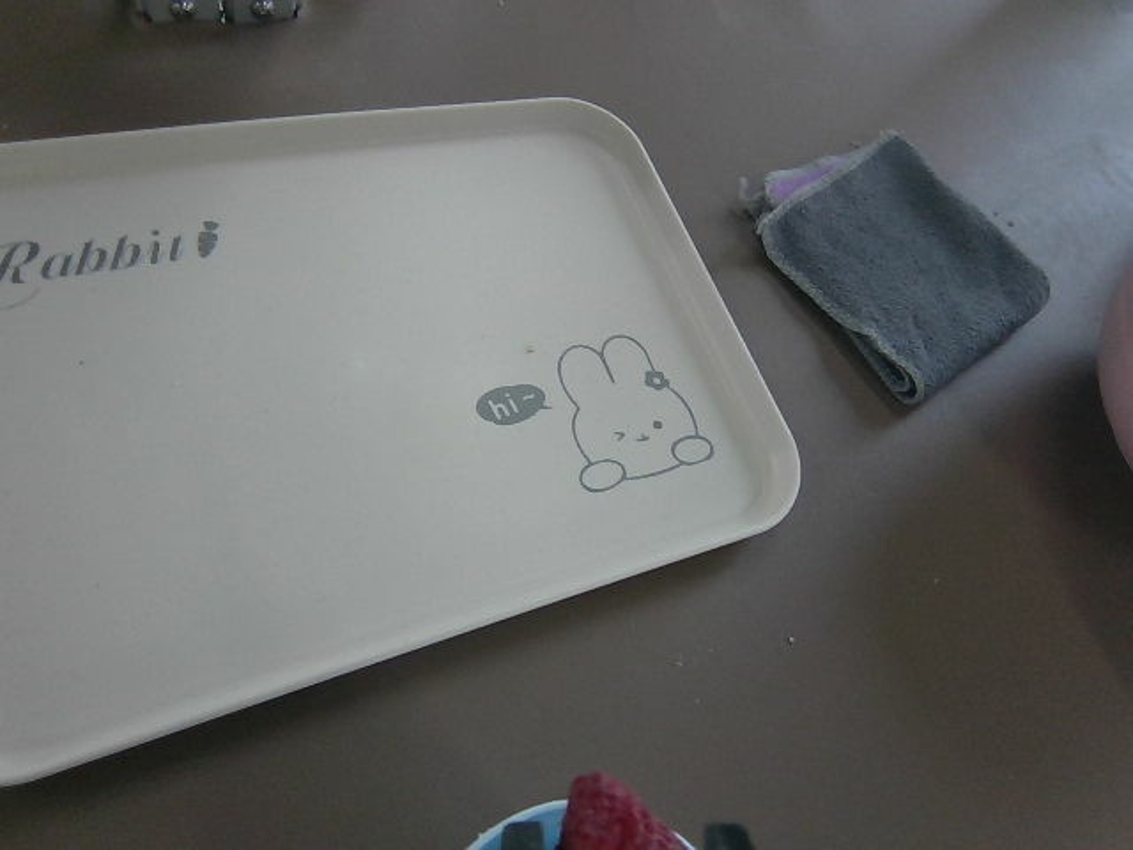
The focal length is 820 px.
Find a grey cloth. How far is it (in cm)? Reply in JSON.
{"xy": [891, 252], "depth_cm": 40.3}
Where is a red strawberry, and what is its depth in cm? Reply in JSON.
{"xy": [608, 819], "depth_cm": 15.1}
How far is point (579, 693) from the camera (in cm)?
27.9
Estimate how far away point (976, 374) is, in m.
0.39
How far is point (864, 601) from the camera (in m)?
0.32
